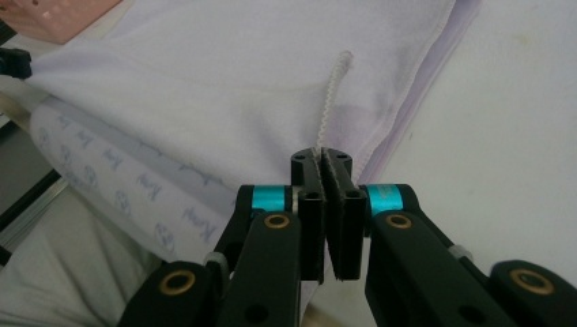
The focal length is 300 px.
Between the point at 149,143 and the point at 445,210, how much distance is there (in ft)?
0.616

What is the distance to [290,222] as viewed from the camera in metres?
0.071

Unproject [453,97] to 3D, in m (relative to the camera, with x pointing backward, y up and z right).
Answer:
(-0.168, 0.038, 0.095)

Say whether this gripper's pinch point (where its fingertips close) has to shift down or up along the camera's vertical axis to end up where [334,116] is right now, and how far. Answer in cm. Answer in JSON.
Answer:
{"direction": "up", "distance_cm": 3.6}

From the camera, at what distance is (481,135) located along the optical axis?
150 mm

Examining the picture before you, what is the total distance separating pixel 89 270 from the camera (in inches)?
11.97

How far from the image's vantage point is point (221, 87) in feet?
0.738

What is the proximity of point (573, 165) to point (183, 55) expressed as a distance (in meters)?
0.288

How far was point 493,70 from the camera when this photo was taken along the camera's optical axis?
0.563 feet

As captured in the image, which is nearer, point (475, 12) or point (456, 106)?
point (456, 106)

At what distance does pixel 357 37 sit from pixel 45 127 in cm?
27.8

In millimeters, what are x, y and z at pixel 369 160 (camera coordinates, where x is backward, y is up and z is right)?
(-157, 2, 44)

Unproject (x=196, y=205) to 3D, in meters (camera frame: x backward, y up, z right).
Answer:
(-0.171, -0.024, -0.052)

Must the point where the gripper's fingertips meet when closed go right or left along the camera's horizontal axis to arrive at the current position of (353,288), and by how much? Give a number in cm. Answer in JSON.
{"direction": "right", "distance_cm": 1.9}

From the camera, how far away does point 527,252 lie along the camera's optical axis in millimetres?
116

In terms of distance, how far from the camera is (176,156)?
0.190 meters

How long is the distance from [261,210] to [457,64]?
167 millimetres

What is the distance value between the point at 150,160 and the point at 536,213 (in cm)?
21.7

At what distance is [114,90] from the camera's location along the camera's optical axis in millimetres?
251

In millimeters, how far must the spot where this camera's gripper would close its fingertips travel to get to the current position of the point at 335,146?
54

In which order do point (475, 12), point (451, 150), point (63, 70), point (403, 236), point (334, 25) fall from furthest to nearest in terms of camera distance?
1. point (63, 70)
2. point (334, 25)
3. point (475, 12)
4. point (451, 150)
5. point (403, 236)

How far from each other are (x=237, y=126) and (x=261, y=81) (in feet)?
0.161

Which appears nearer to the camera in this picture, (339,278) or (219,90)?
(339,278)

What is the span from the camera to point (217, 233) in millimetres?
155

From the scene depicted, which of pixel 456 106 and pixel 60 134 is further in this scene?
pixel 60 134

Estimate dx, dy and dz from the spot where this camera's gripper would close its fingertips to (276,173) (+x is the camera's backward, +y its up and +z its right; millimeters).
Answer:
(-47, 3, -15)

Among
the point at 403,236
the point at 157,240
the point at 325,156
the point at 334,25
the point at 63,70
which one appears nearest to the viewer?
the point at 403,236
